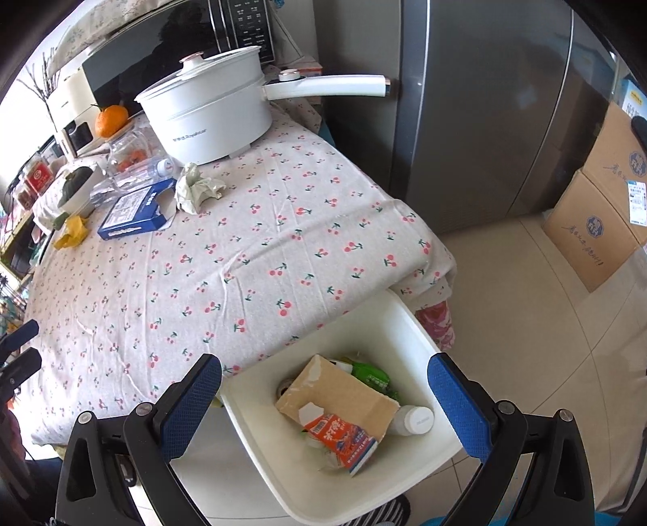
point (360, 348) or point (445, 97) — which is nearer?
point (445, 97)

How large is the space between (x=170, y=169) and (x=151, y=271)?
0.21 m

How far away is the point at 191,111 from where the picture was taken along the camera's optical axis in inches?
10.31

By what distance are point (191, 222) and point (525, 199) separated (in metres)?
0.87

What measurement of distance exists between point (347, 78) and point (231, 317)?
38.5 cm

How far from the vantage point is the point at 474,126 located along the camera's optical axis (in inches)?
12.62

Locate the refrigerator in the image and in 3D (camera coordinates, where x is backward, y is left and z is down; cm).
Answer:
(485, 100), at (-27.4, -27.7, -31.8)

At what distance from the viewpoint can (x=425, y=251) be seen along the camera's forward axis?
240 mm

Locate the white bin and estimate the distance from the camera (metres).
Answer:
(408, 324), 0.263 metres

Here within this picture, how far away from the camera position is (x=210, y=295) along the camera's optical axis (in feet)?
0.78

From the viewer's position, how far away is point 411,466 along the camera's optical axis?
20.7cm

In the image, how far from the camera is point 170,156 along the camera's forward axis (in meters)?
0.34

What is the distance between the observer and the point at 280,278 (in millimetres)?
240

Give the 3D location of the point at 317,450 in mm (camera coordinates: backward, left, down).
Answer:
(-363, 13, 287)

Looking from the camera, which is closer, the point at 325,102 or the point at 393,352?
the point at 393,352

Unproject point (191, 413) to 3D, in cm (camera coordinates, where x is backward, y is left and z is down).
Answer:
(-7.6, 5.1, 4.9)

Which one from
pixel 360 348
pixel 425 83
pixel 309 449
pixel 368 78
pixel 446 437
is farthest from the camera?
pixel 360 348

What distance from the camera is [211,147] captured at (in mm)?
329

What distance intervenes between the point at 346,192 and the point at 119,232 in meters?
0.36
